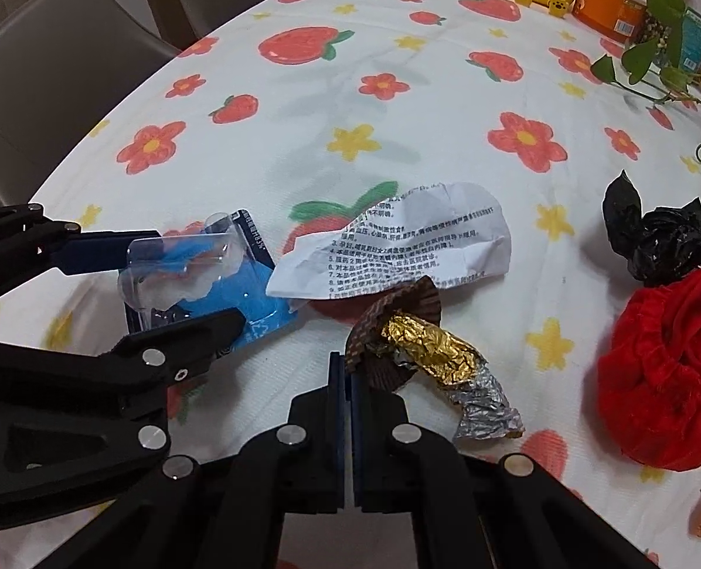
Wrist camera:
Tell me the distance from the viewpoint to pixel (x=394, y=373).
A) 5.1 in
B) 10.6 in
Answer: A) 5.1 in
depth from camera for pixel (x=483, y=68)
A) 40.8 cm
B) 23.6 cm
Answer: B) 23.6 cm
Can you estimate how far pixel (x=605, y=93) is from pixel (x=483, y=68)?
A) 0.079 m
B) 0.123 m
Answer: B) 0.123 m
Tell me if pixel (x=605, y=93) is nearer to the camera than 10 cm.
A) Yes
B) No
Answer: B) No
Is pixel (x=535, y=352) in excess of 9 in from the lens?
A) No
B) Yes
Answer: A) No
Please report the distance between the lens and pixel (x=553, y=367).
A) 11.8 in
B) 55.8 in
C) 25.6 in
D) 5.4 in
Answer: D) 5.4 in
